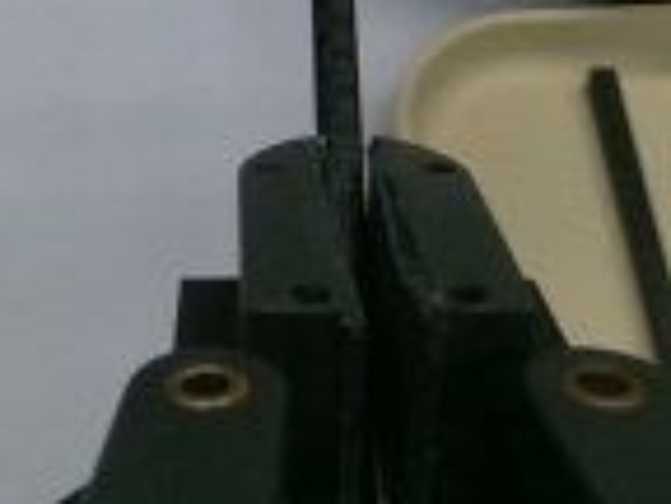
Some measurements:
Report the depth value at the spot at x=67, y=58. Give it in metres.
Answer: The camera is 0.23 m from the spot at x=67, y=58.
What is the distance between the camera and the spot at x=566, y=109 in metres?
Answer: I'd say 0.23 m.
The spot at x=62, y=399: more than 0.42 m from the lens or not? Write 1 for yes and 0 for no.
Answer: 0
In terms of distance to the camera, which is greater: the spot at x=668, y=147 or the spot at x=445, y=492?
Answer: Probably the spot at x=668, y=147.
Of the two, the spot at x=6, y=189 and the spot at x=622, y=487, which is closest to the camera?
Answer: The spot at x=622, y=487, I think.
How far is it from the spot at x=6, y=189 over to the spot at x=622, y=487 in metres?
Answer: Approximately 0.16 m.
